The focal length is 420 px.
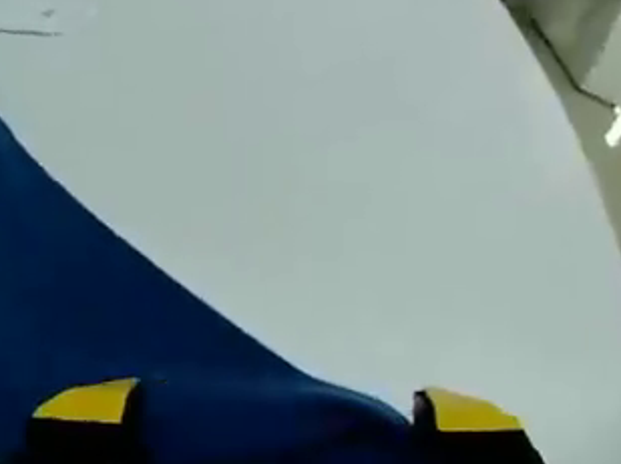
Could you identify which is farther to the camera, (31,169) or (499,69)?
(499,69)

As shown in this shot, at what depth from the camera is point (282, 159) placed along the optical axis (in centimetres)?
23.6

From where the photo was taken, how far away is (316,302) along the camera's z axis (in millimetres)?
187

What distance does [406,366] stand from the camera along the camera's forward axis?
0.175 metres

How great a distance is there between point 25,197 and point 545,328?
0.278 m

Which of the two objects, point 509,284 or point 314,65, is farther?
point 314,65

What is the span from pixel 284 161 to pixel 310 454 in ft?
0.512

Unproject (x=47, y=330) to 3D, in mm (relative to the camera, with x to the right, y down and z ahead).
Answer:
(-106, 43, 148)

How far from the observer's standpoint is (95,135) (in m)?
0.223

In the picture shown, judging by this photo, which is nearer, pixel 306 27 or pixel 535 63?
pixel 306 27

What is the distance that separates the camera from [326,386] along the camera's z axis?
16.0 cm

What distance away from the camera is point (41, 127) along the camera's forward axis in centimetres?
21.9

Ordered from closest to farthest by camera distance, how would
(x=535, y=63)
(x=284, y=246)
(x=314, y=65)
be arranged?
(x=284, y=246)
(x=314, y=65)
(x=535, y=63)

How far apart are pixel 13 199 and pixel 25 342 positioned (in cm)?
8.2

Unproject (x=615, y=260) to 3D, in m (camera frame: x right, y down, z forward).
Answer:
(0.209, 0.024, 0.237)

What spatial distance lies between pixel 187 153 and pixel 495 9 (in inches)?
19.54

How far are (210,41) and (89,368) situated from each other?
0.853ft

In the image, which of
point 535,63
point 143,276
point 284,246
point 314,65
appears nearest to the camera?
point 143,276

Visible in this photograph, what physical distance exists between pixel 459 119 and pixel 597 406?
21.7cm

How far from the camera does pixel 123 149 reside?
220 mm

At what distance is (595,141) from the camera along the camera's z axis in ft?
6.087

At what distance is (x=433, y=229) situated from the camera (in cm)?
22.4

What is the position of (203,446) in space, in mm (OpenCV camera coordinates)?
(-34, 73, 128)
